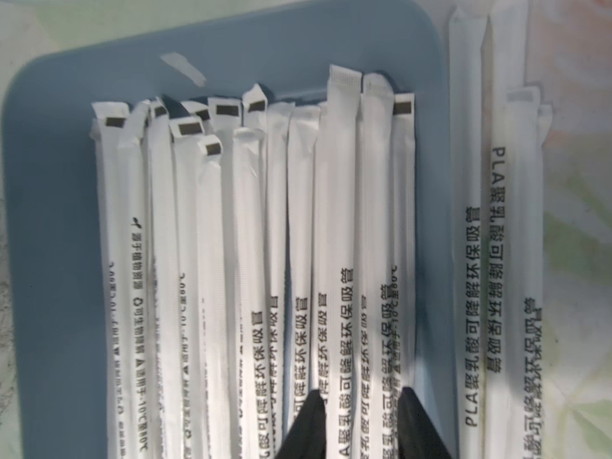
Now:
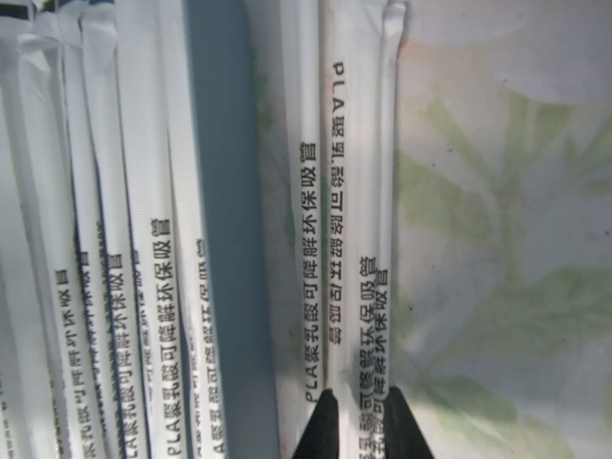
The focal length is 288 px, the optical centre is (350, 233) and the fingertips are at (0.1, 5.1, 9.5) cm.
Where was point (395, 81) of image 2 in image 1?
[543, 160]
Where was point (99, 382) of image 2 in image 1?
[275, 411]
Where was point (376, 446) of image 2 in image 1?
out of view
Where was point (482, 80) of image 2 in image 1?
out of view
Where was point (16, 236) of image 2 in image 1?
[217, 284]
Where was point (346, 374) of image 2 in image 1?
[508, 399]
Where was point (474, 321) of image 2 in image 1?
out of view
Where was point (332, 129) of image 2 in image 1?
[491, 196]
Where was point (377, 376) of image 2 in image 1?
[536, 401]
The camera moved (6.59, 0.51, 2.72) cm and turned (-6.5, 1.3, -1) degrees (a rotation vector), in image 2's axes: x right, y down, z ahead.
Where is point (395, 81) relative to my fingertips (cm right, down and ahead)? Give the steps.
Match in image 1: (543, 160)
Lens distortion: small
With the camera's turn undone = (543, 160) rotated by (6.5, -1.3, 1) degrees = (542, 129)
Shift in x = 542 - 395 = 147 px
Pixels from centre = 542 - 350 = 192 px
Depth = (focal length * move right - pixels from centre * move ahead) / shift = (288 * 6.59 - 192 * 2.72) / 147 = (1897.92 - 522.24) / 147 = 1375.68 / 147 = 9.4 cm
Right of the camera: about 1.5 cm
Down from the camera: about -4.6 cm
From the fingertips = (right, down, depth) - fingertips = (1.5, -4.6, 9.4) - (0.1, 5.1, 9.5) = (1.4, -9.7, -0.1) cm
Between the fingers? no
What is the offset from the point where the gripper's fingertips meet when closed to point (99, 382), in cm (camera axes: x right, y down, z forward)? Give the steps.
Match in image 1: (275, 411)
Lens distortion: small
With the camera's turn undone = (275, 411) rotated by (6.5, -1.3, 1) degrees = (270, 368)
Shift in x = 270 - 99 = 171 px
Pixels from centre = 270 - 350 = -80 px
Depth = (focal length * move right - pixels from centre * move ahead) / shift = (288 * 6.59 - (-80) * 2.72) / 171 = (1897.92 - (-217.6)) / 171 = 2115.52 / 171 = 12.4 cm
Right of the camera: about -10.9 cm
Down from the camera: about 6.0 cm
From the fingertips = (right, down, depth) - fingertips = (-10.9, 6.0, 12.4) - (0.1, 5.1, 9.5) = (-11.0, 0.9, 2.9) cm
Between the fingers? no
